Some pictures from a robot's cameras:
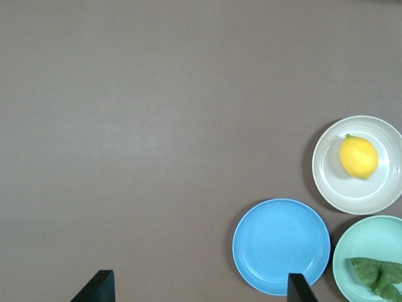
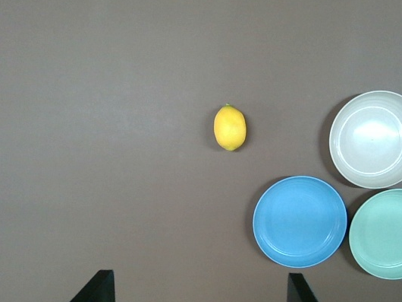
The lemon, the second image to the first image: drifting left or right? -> Right.
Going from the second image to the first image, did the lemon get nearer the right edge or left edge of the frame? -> Right edge.
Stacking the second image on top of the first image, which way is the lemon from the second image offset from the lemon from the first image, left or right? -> Left.
